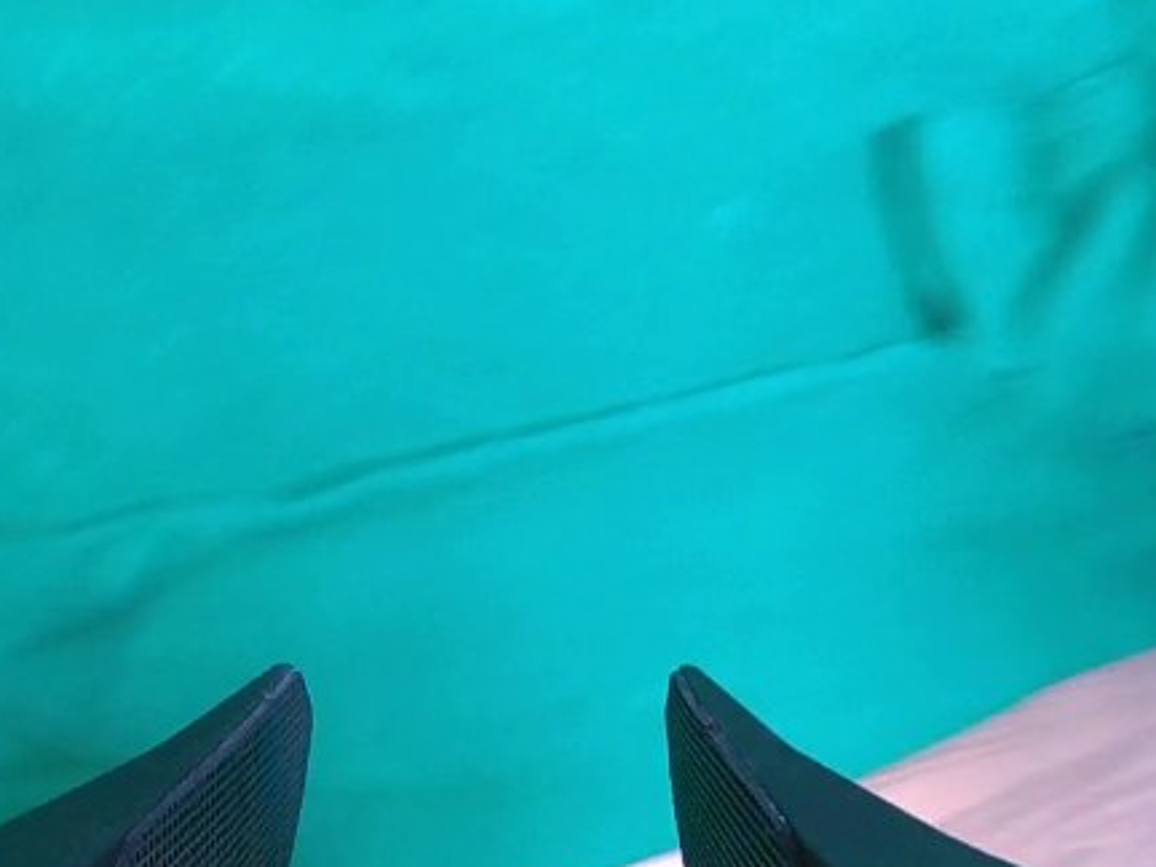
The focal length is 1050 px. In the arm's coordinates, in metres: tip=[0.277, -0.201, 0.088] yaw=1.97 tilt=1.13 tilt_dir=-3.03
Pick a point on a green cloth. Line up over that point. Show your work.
Green cloth: pixel (499, 314)
Where the gripper would land: (310, 709)
Error right in the image ≈ 0.041 m
Error up in the image ≈ 0.091 m
Image right, in the arm's axes = (cos(yaw), sin(yaw)) = (cos(1.97), sin(1.97)) = (-0.389, 0.921)
Image up, in the arm's axes = (-sin(yaw), cos(yaw)) = (-0.921, -0.389)
Move = error right × image right + error up × image up = 0.041 × (-0.389, 0.921) + 0.091 × (-0.921, -0.389) = (-0.100, 0.002) m
Goal = tip + move = (0.277, -0.201) + (-0.100, 0.002) = (0.177, -0.199) m
Length of the move = √((-0.100)² + 0.002²) = 0.100 m
Lined up before the move (within 0.02 m)? 0.100 ≥ 0.02, so no
